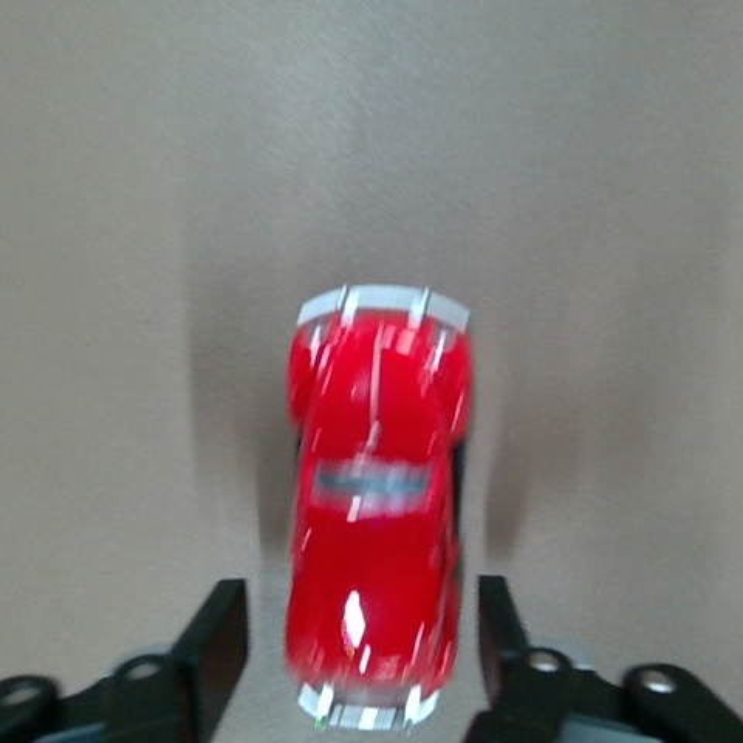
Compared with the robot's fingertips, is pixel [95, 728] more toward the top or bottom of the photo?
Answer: bottom
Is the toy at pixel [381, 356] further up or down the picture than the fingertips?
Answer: up
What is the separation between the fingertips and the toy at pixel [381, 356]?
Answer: 7.3 centimetres
